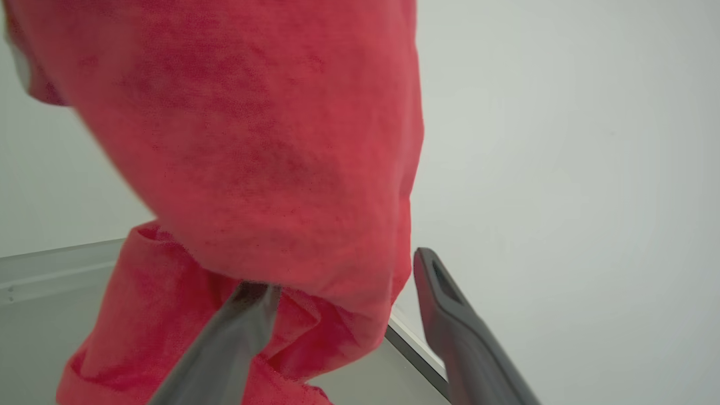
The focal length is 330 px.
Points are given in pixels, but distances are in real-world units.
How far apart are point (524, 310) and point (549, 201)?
0.689 ft

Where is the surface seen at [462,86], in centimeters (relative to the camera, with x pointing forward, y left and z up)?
(64.5, -19.5, 22.1)

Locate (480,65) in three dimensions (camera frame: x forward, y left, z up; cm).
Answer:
(62.5, -22.2, 25.2)

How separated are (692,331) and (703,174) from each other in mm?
218

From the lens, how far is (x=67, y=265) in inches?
23.13

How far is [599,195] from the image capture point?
50.2 cm

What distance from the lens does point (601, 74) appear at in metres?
0.493

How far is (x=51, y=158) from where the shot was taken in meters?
0.520

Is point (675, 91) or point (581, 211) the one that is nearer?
point (675, 91)

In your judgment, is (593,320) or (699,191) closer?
(699,191)

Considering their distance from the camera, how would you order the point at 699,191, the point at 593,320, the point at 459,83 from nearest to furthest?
the point at 699,191 → the point at 593,320 → the point at 459,83

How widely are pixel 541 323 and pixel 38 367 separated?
2.617 feet

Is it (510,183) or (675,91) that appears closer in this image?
(675,91)

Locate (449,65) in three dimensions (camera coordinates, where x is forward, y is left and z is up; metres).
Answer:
(0.632, -0.167, 0.254)

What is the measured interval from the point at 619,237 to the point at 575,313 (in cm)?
14.6

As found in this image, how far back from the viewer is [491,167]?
24.45 inches

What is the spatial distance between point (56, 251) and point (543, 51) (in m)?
0.930

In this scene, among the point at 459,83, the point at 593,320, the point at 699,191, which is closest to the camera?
the point at 699,191

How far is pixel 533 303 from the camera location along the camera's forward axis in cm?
58.3

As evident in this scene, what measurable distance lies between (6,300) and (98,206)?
0.700ft

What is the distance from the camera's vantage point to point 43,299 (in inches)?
20.47

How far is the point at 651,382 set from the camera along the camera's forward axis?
1.499 ft

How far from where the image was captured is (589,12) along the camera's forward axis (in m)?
0.498
